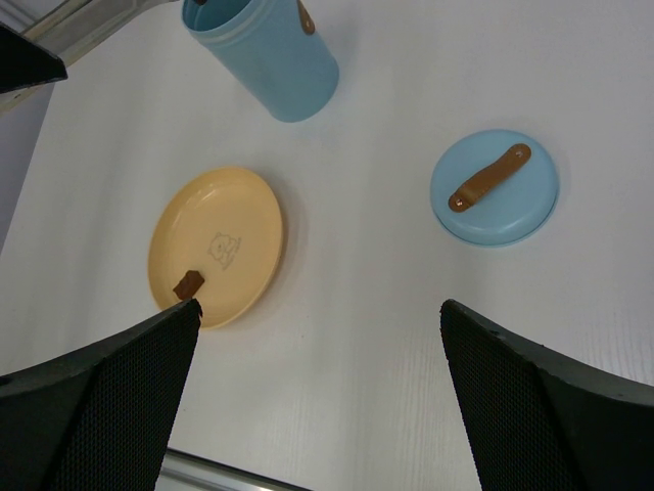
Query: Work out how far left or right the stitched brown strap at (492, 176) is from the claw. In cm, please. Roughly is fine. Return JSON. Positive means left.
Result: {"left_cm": -14}
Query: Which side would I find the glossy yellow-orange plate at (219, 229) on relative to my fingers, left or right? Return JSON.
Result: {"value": "left"}
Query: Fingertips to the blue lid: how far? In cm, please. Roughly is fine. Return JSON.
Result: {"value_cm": 26}
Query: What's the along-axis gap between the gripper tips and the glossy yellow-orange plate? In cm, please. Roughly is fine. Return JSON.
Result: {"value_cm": 26}
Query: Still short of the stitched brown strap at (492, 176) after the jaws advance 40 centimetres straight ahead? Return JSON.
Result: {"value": false}
